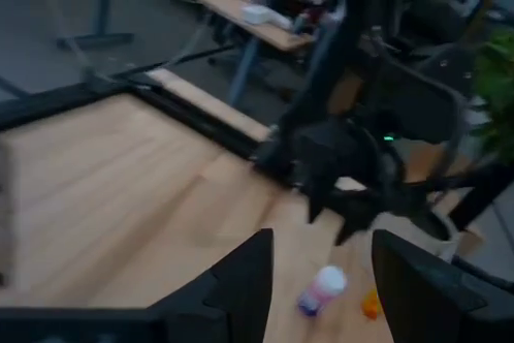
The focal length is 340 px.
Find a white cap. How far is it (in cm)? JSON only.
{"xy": [331, 280], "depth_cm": 44.7}
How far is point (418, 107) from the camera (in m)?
0.283
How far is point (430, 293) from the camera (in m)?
0.070
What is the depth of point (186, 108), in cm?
74.4
